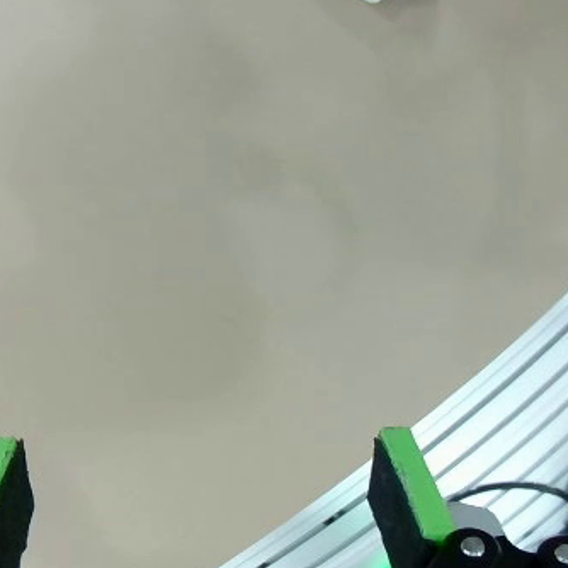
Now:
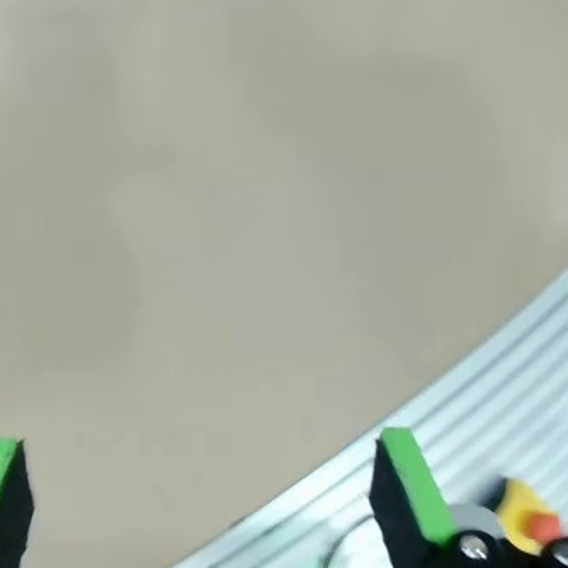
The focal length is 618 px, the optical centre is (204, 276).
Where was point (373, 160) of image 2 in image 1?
[425, 41]
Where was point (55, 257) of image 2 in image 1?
[14, 210]
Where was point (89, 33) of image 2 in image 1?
out of view
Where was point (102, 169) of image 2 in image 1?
[63, 90]
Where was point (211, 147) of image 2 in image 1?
[201, 43]
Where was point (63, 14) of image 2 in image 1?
out of view
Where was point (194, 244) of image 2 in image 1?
[190, 174]
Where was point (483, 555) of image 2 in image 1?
on the gripper
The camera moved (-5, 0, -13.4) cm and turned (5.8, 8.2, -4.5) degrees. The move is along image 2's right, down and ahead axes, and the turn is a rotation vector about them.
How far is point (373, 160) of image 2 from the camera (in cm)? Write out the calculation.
Match in image 1: (425, 41)
Lens distortion: too large to triangulate
Depth by eye: about 50.9 cm
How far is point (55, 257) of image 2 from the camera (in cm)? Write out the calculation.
Match in image 1: (14, 210)
Lens distortion: too large to triangulate
Depth by eye: about 49.9 cm
